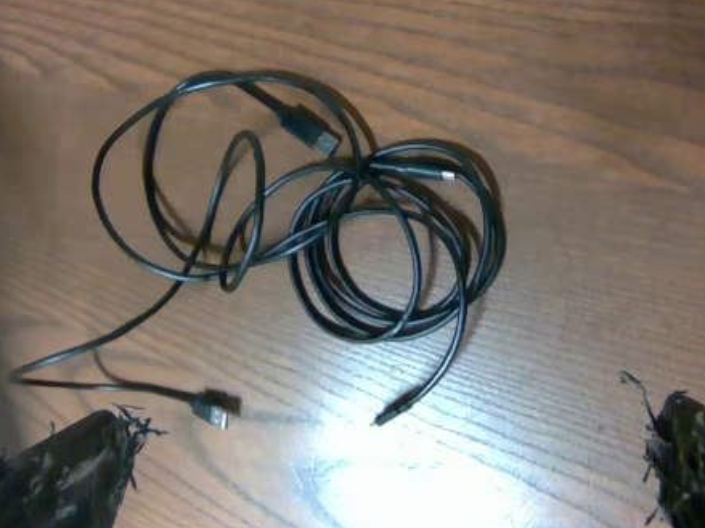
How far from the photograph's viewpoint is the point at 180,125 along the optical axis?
1.184 feet

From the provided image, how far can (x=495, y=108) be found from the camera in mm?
282

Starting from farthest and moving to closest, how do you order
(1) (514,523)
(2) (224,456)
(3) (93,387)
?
(3) (93,387)
(2) (224,456)
(1) (514,523)

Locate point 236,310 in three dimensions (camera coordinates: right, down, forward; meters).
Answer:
(-0.075, 0.031, 0.348)

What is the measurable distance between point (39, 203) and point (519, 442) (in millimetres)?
385

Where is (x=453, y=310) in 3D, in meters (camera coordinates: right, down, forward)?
(0.057, 0.026, 0.288)

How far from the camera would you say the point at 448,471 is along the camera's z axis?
29.7 centimetres

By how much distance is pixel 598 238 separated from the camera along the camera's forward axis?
26.5 centimetres

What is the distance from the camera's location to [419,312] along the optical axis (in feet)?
0.985

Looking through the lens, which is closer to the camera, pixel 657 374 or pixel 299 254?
pixel 657 374

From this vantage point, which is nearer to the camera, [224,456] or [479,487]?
[479,487]

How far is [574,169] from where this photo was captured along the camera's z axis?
268mm

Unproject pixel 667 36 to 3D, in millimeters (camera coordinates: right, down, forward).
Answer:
(157, -114, 250)

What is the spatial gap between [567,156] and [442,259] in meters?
0.086

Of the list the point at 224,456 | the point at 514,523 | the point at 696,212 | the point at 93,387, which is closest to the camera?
the point at 696,212

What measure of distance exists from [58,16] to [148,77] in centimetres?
10.0

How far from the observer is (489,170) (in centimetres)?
28.5

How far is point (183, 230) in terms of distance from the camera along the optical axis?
0.362m

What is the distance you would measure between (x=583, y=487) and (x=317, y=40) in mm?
299

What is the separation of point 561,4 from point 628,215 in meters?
0.117

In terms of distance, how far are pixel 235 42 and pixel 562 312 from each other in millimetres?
263

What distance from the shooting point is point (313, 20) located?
0.322 m
